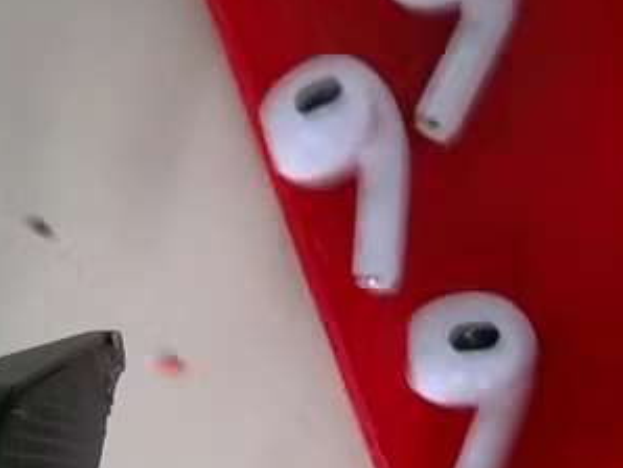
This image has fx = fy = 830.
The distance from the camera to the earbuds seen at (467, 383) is 120 mm.
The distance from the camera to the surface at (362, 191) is 129 mm.
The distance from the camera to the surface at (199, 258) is 147 mm.
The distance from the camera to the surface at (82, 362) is 92 mm.
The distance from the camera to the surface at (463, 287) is 134 mm.
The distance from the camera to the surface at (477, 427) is 123 mm.
